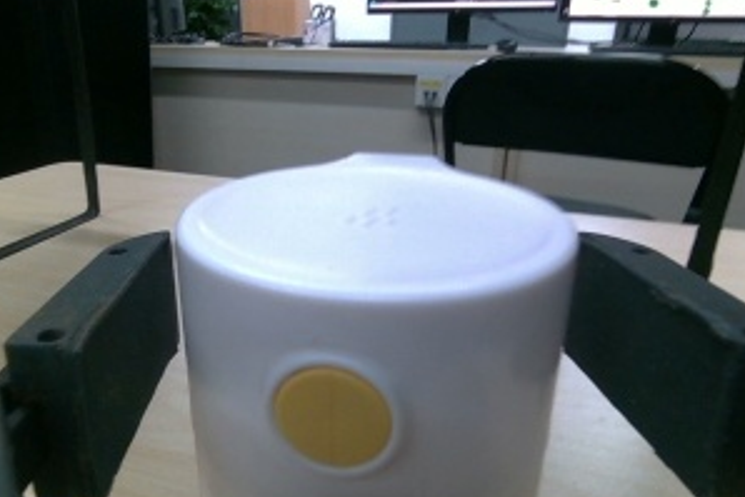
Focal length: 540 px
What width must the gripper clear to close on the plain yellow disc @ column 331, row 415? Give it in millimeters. 14 millimeters
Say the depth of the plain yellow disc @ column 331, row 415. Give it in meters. About 0.06 meters from the camera.
